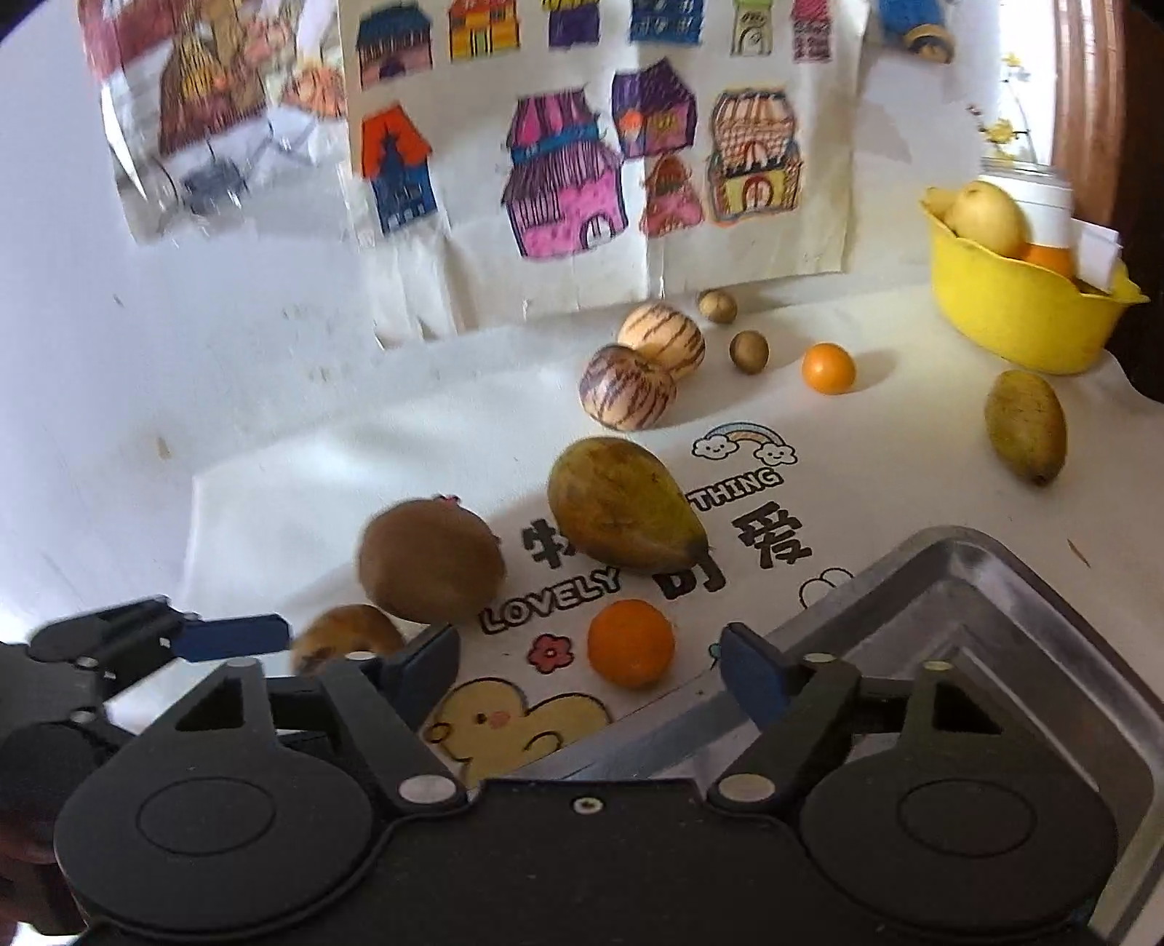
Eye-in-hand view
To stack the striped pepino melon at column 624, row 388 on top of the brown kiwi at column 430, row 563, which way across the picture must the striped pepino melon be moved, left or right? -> left
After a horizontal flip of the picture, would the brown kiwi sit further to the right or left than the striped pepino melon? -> right
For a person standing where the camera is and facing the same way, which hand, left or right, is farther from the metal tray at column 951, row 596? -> left
